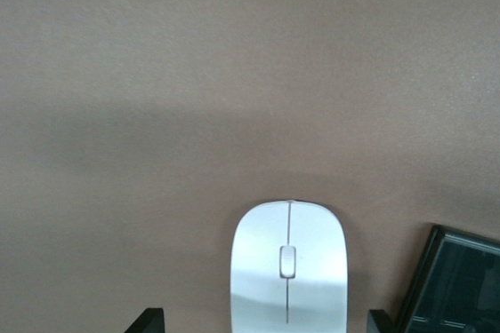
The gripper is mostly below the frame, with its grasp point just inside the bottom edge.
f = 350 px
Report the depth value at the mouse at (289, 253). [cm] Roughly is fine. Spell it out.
sixteen centimetres
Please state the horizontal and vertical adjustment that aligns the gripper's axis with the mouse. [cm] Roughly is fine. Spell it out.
right by one centimetre / up by four centimetres
